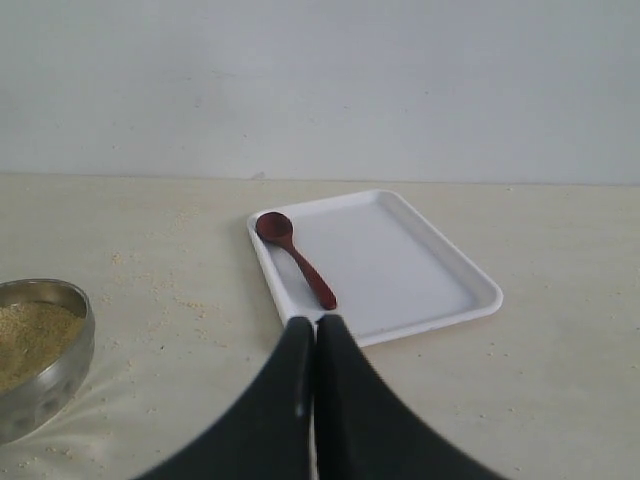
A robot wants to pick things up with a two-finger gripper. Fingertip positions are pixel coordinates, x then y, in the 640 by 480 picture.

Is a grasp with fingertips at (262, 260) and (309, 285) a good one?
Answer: No

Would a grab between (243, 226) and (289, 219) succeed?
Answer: No

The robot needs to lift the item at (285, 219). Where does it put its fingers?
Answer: [[249, 264], [305, 252]]

